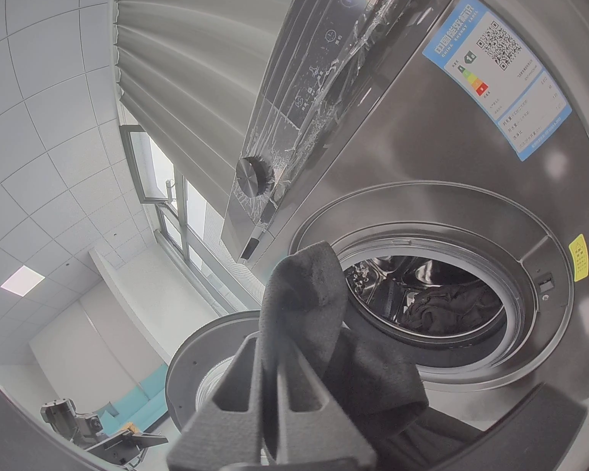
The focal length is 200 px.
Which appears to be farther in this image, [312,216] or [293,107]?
[312,216]

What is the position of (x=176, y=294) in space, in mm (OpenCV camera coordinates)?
(-2120, 1093, 3145)

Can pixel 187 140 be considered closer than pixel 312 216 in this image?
No

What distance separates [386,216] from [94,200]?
303.7 centimetres

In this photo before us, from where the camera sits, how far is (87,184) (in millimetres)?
1513

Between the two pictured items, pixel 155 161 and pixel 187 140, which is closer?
pixel 187 140

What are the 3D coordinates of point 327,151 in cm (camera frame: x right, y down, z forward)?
(3.5, -8.4, 19.2)

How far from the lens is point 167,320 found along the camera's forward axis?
287.8 centimetres

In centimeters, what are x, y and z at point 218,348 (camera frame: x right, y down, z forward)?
(-15.3, 23.9, 36.5)

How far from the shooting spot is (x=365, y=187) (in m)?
0.20

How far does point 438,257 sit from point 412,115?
5.63 inches

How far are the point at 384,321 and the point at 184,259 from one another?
12.127 feet

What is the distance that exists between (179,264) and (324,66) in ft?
12.75

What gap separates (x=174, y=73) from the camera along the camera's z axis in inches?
29.34

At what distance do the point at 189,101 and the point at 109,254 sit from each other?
3.25 meters

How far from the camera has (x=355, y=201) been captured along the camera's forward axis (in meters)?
0.21

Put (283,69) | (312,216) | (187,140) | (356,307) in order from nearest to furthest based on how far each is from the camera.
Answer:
(283,69), (312,216), (356,307), (187,140)

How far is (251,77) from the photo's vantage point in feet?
2.02

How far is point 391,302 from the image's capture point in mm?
517

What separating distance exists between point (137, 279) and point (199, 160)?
3245 millimetres

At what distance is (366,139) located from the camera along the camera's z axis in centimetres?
16.5

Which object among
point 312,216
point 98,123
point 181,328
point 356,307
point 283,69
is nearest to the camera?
point 283,69

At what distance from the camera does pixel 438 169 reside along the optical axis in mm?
145
